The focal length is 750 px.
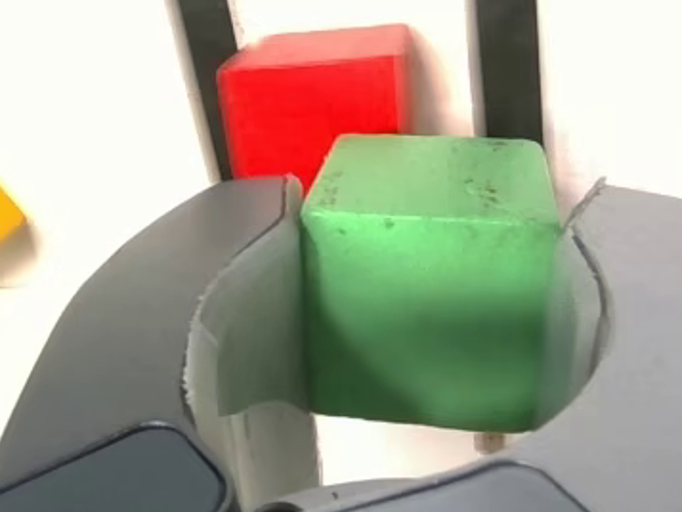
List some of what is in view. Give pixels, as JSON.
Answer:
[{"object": "green cube", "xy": [434, 283]}]

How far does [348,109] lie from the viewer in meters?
0.168

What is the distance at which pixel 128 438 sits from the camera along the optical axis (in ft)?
0.240

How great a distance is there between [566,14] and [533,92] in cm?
2.1

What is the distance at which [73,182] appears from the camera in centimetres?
23.1

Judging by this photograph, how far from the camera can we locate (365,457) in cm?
26.5

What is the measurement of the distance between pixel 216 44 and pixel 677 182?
0.131 m

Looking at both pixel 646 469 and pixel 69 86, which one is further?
pixel 69 86

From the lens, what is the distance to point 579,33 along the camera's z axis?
0.628ft

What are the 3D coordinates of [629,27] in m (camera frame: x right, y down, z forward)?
(0.072, -0.057, 0.189)

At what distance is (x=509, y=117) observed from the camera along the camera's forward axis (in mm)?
204

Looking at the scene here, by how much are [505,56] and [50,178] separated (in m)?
0.142

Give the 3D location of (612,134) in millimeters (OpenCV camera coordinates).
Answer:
(72, -32, 202)

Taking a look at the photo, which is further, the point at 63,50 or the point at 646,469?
the point at 63,50

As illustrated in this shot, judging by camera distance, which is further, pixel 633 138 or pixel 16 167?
pixel 16 167

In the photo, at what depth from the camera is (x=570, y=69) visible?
0.643ft

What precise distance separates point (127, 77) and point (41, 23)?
29 mm

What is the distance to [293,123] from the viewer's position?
0.560 feet
